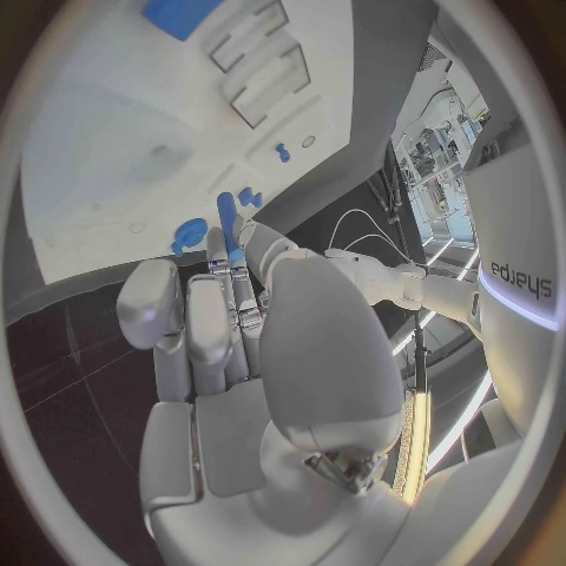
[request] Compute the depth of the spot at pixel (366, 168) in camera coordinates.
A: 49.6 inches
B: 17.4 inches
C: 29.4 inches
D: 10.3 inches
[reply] B
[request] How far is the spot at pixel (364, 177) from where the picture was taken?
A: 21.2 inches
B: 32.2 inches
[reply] A
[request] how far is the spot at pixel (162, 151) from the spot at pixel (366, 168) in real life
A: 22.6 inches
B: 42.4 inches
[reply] A
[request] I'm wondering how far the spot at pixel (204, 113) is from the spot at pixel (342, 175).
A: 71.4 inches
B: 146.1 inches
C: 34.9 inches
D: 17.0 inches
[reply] D
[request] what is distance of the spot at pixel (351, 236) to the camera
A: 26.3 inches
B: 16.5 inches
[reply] A
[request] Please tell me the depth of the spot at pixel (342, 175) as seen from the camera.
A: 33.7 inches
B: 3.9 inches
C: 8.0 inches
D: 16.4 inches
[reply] D
